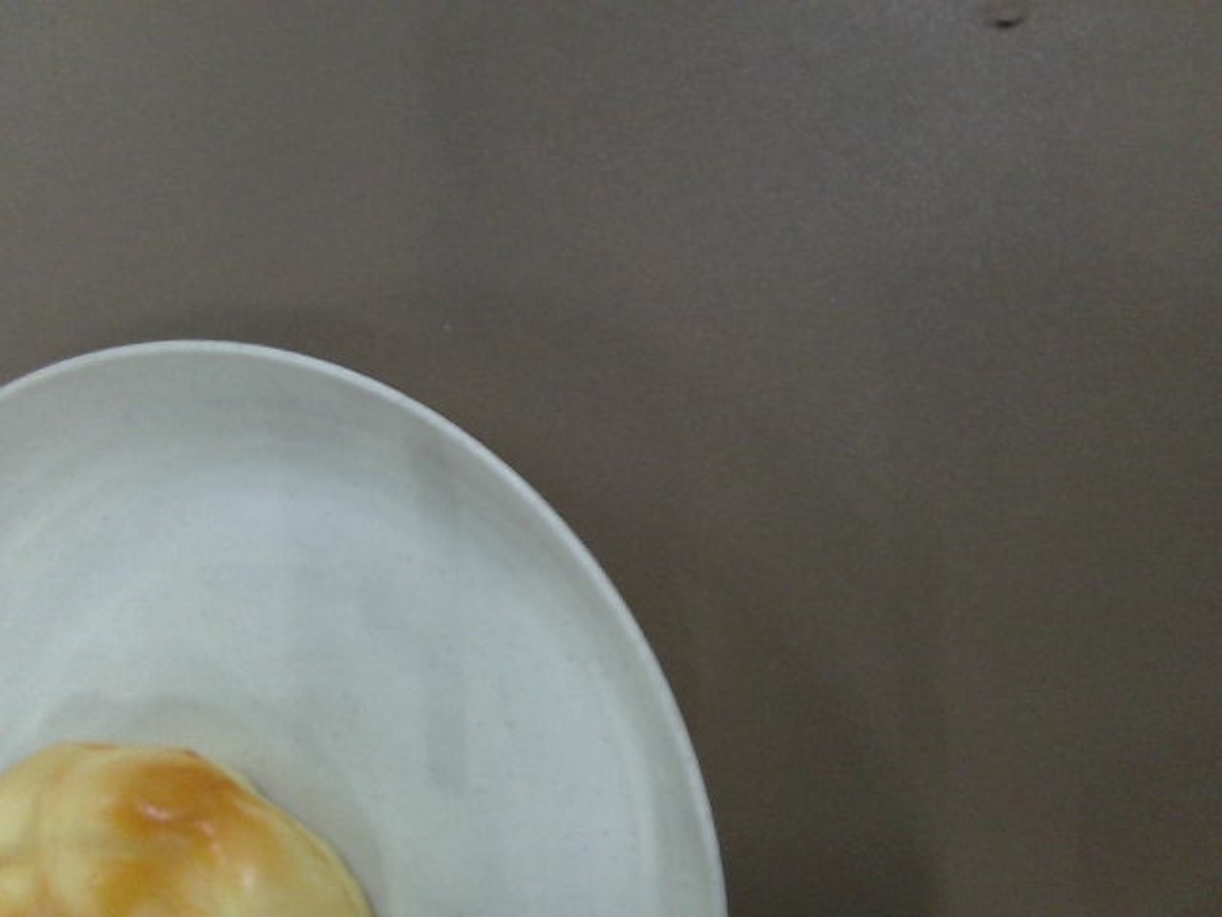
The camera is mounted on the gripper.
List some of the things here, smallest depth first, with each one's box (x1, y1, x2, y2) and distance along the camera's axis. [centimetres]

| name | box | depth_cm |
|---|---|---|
| golden brown bread bun | [0, 745, 370, 917] | 16.0 |
| white plate | [0, 342, 726, 917] | 17.6 |

